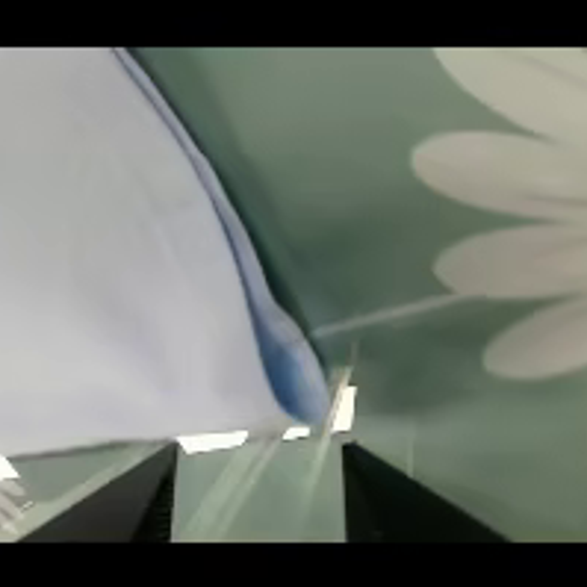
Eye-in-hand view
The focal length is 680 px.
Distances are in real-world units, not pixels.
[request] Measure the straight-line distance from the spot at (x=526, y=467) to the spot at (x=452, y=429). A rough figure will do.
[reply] ~2 centimeters
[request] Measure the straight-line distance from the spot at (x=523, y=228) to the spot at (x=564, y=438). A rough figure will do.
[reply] ~6 centimeters
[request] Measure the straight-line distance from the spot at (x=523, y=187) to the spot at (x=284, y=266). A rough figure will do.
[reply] ~6 centimeters
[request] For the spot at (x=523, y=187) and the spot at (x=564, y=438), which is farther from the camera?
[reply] the spot at (x=564, y=438)
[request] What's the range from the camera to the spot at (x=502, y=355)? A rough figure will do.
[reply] ~16 centimeters
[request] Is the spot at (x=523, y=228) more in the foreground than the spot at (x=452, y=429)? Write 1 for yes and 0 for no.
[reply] 1
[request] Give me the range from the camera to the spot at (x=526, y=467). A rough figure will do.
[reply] ~17 centimeters
